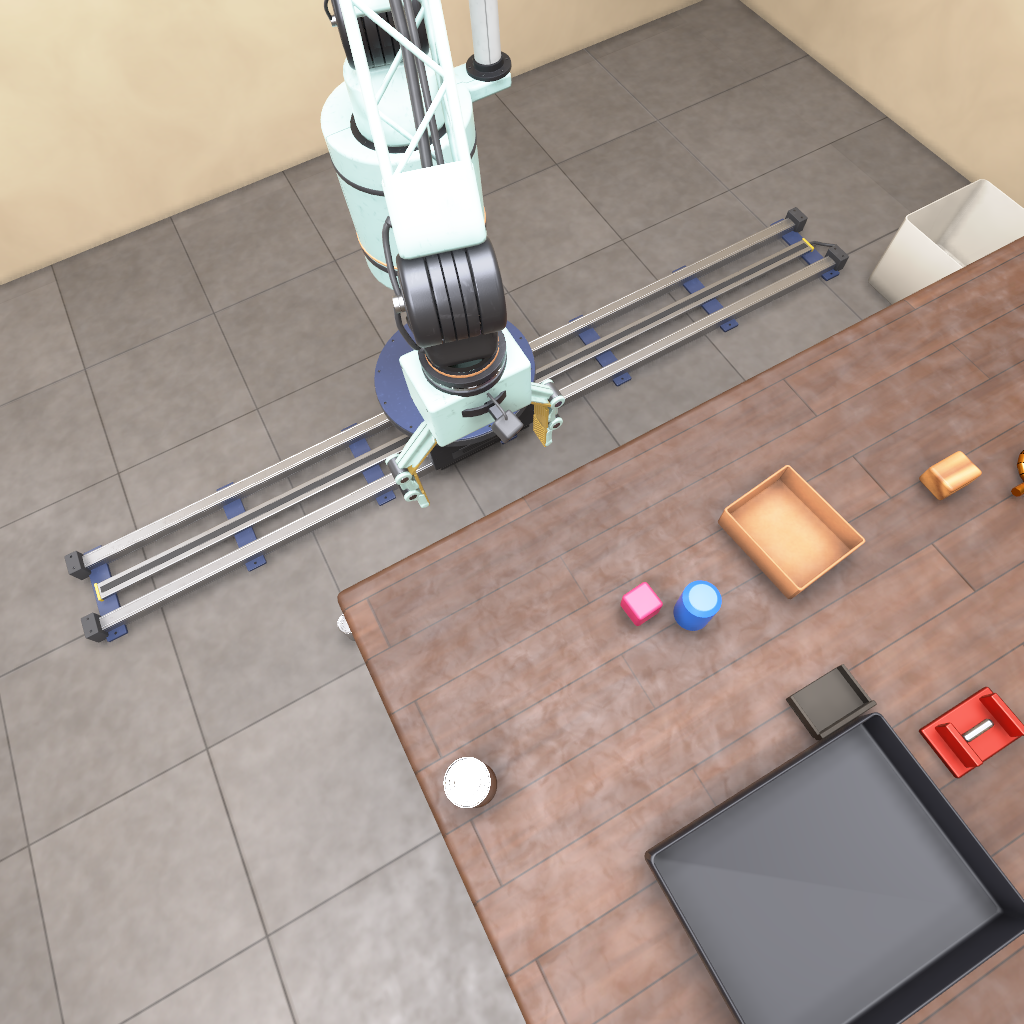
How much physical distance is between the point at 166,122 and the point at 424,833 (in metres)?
2.614

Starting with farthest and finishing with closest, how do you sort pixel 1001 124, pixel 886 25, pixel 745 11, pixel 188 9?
pixel 745 11 → pixel 886 25 → pixel 1001 124 → pixel 188 9

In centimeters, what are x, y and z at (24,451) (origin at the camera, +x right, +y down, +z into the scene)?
(-168.8, -20.9, 224.3)

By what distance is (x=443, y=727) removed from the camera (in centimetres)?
103.8

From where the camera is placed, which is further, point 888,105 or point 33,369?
point 888,105

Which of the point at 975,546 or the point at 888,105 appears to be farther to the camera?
the point at 888,105

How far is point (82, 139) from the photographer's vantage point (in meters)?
2.317

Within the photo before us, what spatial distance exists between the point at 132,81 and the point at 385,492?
1.709 meters

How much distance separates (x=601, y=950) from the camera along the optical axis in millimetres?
904

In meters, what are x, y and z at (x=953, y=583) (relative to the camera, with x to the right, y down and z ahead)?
(0.742, 0.120, 1.088)

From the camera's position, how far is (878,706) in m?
1.015

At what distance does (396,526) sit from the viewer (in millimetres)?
2047

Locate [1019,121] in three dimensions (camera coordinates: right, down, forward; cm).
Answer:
(177.8, -136.8, 227.0)

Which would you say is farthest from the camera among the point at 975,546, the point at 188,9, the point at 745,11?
the point at 745,11

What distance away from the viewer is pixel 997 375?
1.249 metres

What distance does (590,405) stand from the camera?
7.190 ft

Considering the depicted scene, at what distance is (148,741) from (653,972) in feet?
5.010

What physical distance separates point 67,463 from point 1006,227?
325.4cm

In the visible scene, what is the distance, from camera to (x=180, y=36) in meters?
2.216

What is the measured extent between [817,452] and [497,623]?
26.43 inches

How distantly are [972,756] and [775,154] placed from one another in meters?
2.515

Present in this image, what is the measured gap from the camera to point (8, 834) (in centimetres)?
173.7

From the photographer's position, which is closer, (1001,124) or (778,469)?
(778,469)
